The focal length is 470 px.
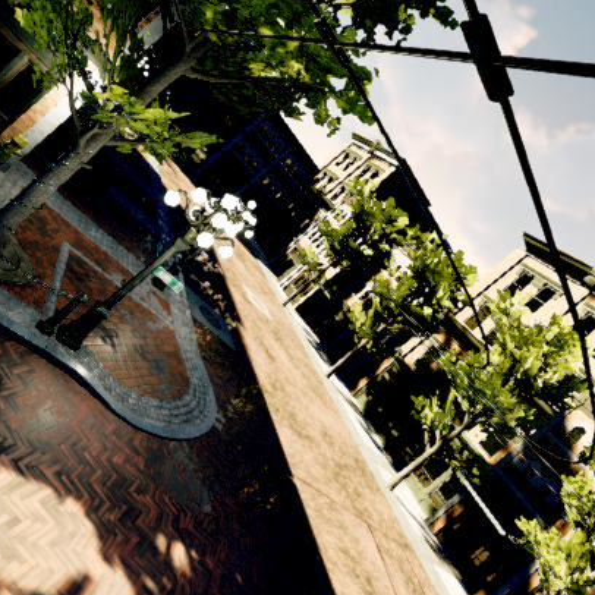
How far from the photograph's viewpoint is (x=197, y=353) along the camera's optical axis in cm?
1266

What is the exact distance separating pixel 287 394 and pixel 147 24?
12.4 metres

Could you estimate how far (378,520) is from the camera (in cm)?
1593

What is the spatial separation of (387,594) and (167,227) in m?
15.5

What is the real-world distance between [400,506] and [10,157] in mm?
18070

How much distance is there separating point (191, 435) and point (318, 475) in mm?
6055

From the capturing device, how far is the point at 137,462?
7.67 metres

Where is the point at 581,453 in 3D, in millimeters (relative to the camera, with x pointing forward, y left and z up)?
(18986, -12213, -6729)

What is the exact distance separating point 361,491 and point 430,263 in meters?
13.3

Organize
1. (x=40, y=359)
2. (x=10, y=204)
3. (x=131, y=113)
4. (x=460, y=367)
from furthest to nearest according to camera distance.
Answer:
(x=460, y=367) > (x=10, y=204) > (x=40, y=359) > (x=131, y=113)

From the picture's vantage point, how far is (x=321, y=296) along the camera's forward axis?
117 ft

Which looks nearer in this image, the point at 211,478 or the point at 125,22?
the point at 125,22

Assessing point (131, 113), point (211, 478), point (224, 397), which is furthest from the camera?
point (224, 397)

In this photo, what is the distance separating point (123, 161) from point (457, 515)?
22.2m

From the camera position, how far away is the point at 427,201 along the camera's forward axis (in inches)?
1671

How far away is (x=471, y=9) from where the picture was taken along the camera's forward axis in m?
1.25

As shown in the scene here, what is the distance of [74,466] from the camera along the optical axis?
257 inches

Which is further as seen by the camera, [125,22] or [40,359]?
[40,359]

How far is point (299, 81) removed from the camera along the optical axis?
309 inches

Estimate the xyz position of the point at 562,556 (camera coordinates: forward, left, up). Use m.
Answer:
(13.42, -8.05, -7.86)

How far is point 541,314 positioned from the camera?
2483 cm

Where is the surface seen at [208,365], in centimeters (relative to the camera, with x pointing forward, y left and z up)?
(1322, 238, -191)

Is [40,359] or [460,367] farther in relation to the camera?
[460,367]
